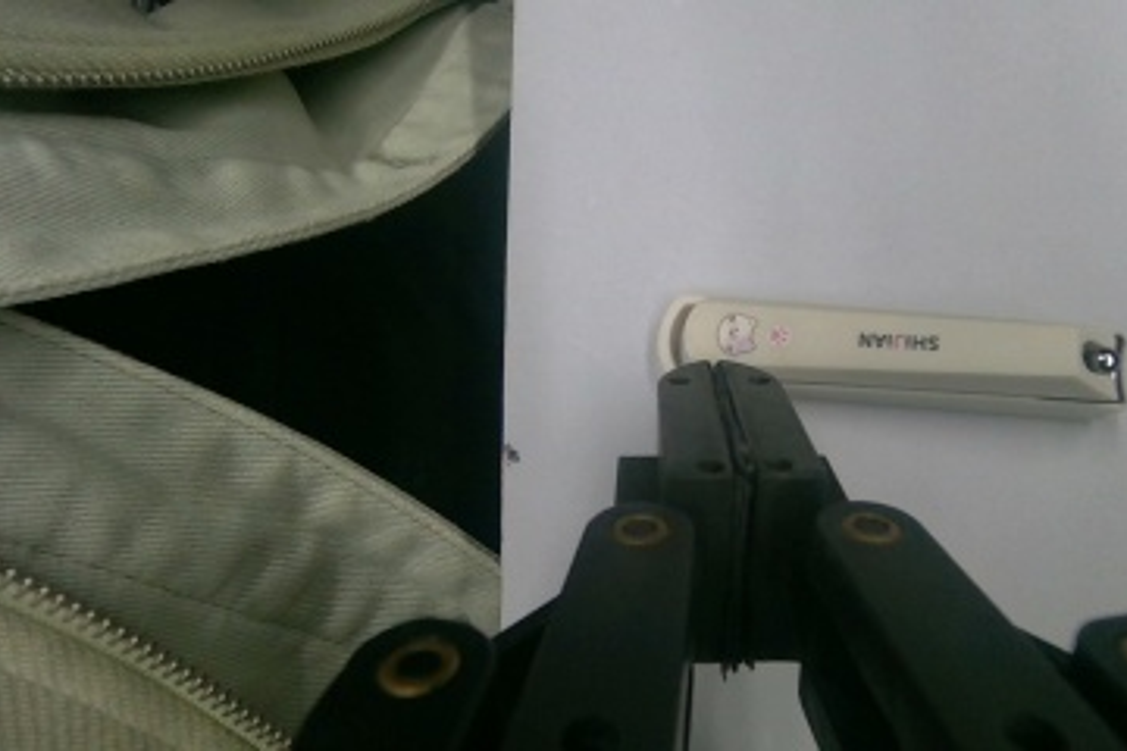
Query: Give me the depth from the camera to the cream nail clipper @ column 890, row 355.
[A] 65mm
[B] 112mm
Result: [B]
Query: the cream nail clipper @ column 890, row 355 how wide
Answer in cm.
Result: 1.5cm
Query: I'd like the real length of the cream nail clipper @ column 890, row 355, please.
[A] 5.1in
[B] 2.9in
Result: [B]
